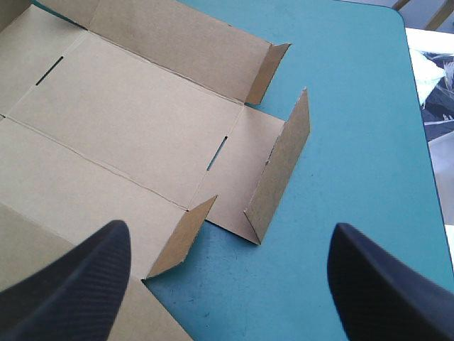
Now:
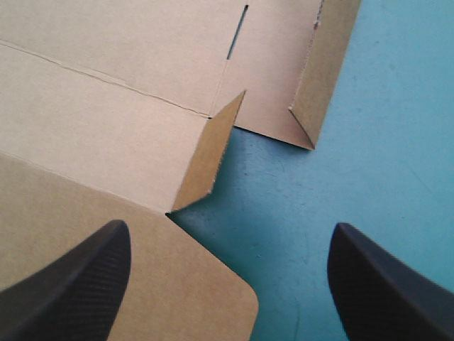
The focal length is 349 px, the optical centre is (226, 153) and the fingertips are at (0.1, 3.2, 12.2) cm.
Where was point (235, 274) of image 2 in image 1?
[188, 336]
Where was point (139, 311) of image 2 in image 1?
out of view
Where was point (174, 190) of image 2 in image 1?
[151, 261]
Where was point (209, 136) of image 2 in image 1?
[185, 224]
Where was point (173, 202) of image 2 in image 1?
[149, 271]
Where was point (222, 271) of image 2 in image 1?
[177, 332]
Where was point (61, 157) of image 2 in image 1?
[68, 225]
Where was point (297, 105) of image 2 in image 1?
[250, 210]
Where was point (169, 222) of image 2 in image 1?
[143, 286]
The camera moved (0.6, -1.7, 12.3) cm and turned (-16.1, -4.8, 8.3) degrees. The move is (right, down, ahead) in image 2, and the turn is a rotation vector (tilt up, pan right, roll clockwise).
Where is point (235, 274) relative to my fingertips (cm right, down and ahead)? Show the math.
Match in image 1: (188, 336)
Lens distortion: small
With the camera's turn undone = (188, 336) rotated by (16.1, 4.8, -8.3) degrees = (237, 225)
Disparity in y = 225 − 274 = -49 px
Pixels from centre = 225 − 153 = 72 px
Depth = (focal length × move down − pixels from centre × move ahead) ÷ disparity = (349 × (-1.7) − 72 × 12.3) ÷ (-49) = (-593.3 − 885.6) ÷ (-49) = -1478.9 ÷ (-49) = 30.2 cm
Right of the camera = (x − centre x) × depth ÷ focal length = (235 − 226) × 30.2 ÷ 349 = 0.8 cm
Down from the camera = (y − centre y) × depth ÷ focal length = (274 − 153) × 30.2 ÷ 349 = 10.5 cm
Offset = (right, down, depth) − fingertips = (0.8, 10.5, 30.2) − (0.1, 3.2, 12.2) = (0.7, 7.3, 18.0) cm
Between the fingers? no
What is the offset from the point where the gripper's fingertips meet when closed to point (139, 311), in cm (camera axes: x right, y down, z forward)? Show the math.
Match in image 1: out of view, so can't triangulate
Estimated depth ≈ 29.6 cm
Right of the camera ≈ -7.3 cm
Down from the camera ≈ 13.2 cm
Offset = (right, down, depth) − fingertips = (-7.3, 13.2, 29.6) − (0.1, 3.2, 12.2) = (-7.4, 10.0, 17.4) cm
Between the fingers? no
